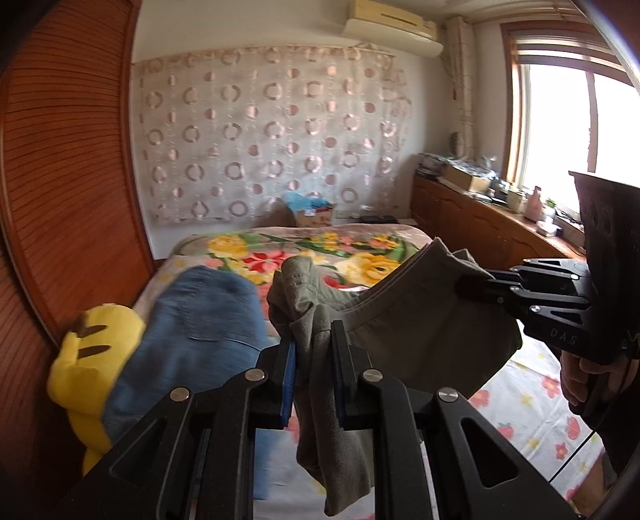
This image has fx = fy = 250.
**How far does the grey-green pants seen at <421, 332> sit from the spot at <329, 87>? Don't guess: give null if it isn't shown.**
It comes to 1.92 m.

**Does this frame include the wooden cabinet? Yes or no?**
Yes.

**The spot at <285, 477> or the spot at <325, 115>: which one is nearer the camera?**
The spot at <285, 477> is closest.

